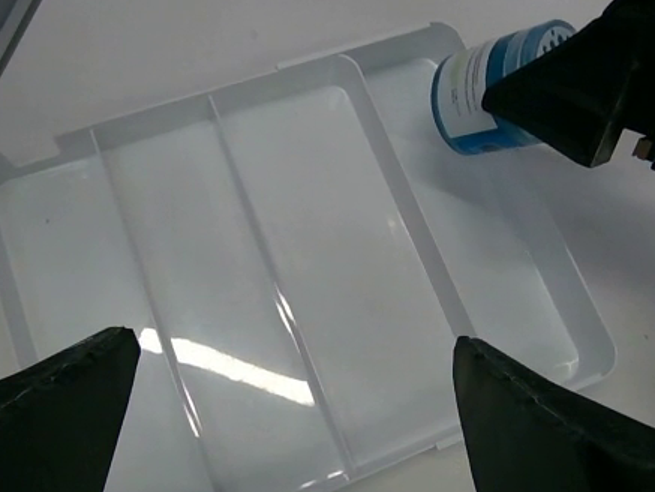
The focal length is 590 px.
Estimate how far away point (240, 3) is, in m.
0.451
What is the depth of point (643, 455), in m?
0.073
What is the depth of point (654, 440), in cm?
8.2
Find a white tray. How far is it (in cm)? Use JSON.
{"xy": [290, 237], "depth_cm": 40.5}
